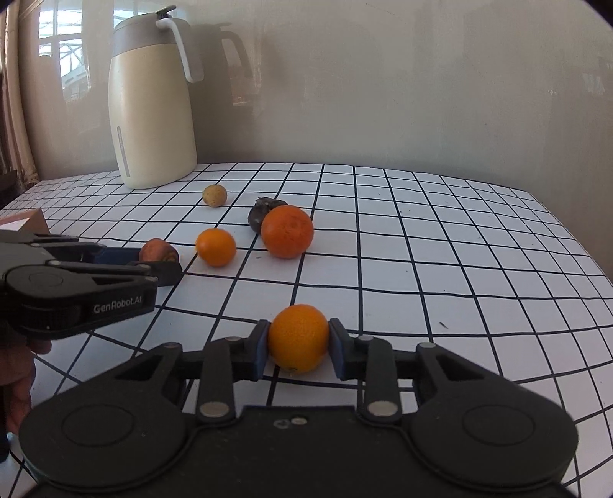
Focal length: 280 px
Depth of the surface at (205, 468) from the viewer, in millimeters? About 39 millimeters.
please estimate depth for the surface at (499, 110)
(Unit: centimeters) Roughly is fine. About 35 centimeters.
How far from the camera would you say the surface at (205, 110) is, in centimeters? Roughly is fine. About 44 centimeters.
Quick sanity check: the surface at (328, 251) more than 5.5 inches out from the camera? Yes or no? Yes.
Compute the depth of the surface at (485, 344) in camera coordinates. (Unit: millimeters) About 161 millimeters.
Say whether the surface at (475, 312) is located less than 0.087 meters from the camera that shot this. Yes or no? No.
